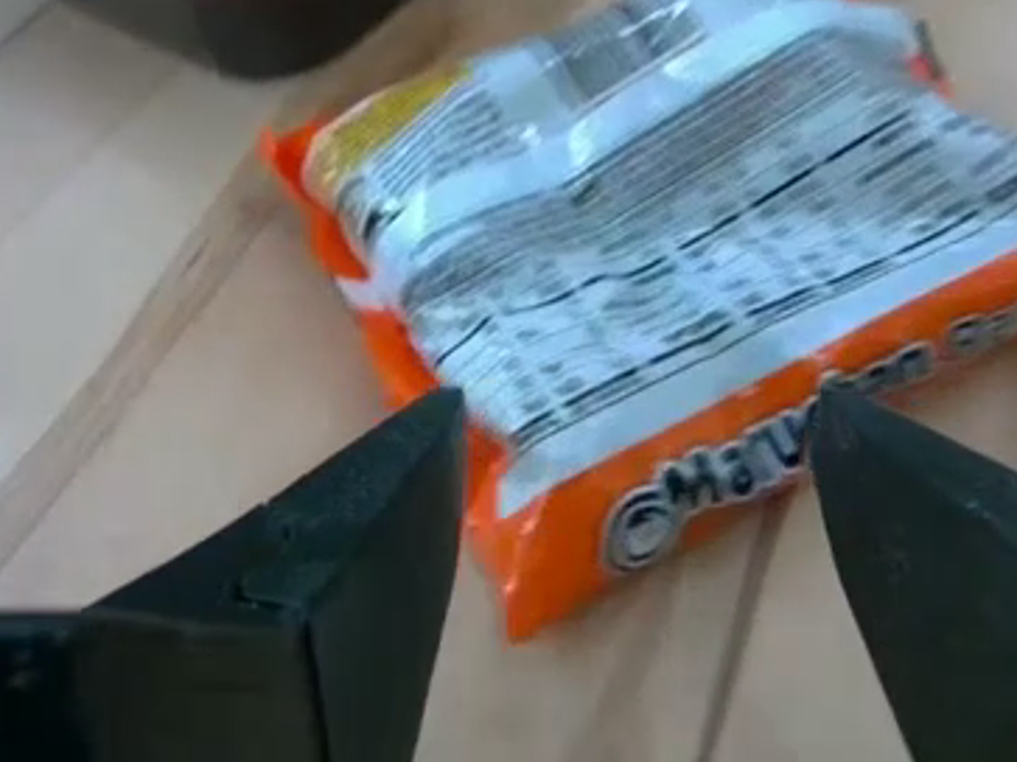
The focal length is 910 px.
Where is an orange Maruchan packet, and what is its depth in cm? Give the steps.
Position in the image: (721, 275)
Edges: (388, 391), (944, 102)
Size in pixels = sqrt((944 - 388)**2 + (391 - 102)**2) = 627 px
True size ~ 11.7 cm
Distance = focal length * true size / size in pixels = 910 * 11.7 / 627 = 17.0 cm
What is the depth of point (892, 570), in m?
0.085
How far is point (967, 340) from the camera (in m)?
0.154
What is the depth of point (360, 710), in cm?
6.8
